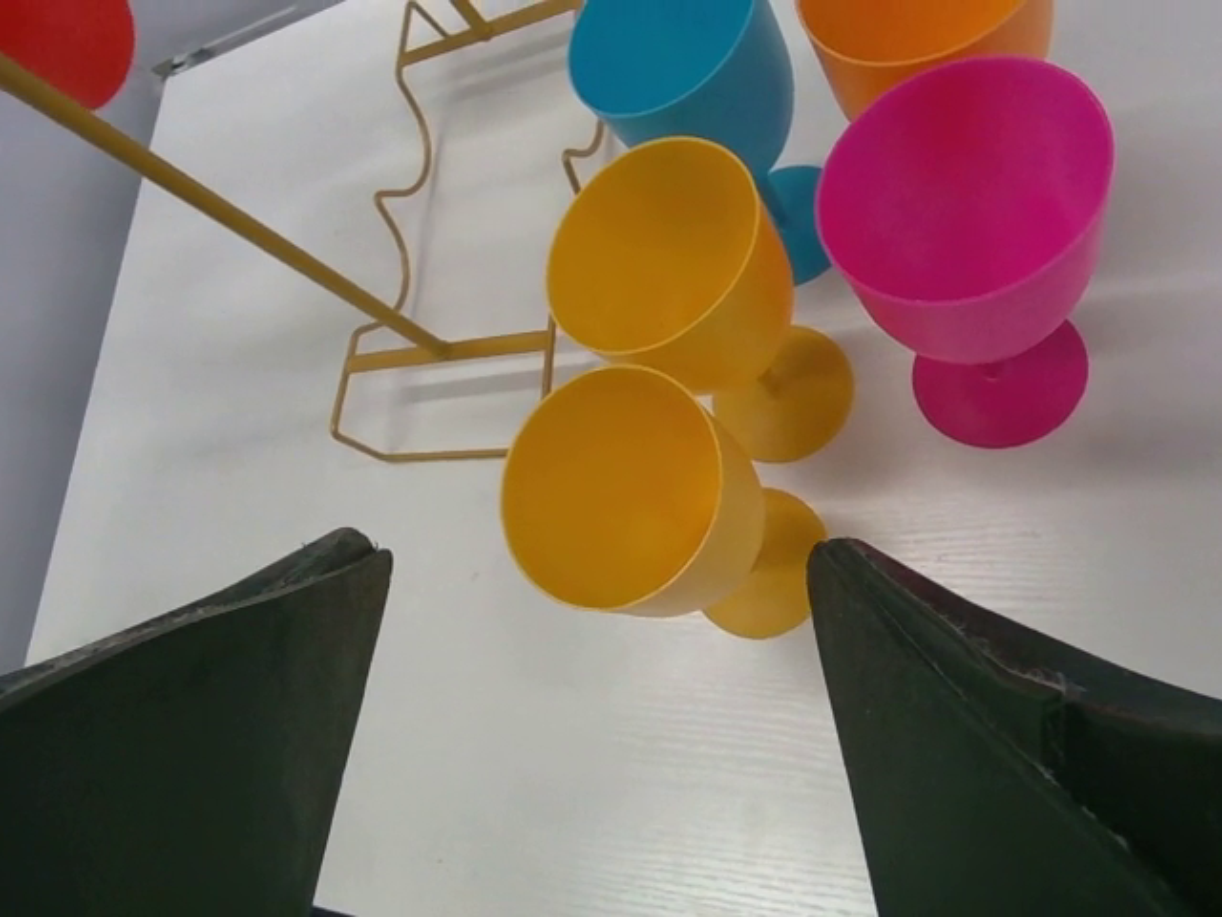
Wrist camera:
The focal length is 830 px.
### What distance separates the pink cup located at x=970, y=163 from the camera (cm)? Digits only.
28.6

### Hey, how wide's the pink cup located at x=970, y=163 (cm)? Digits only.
8.1

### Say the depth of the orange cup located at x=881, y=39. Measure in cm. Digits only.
31.7

